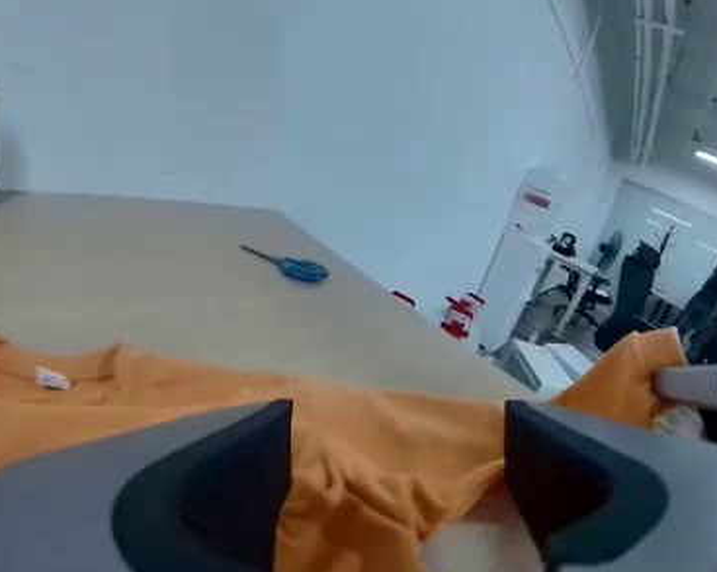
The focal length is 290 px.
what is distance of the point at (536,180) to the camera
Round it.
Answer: ~1.6 metres.
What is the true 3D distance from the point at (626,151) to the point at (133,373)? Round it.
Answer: ~5.5 metres.
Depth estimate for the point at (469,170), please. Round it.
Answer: ~1.2 metres.
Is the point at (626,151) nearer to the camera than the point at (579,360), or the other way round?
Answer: The point at (579,360).
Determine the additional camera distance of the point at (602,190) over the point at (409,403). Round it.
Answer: ~3.2 metres.
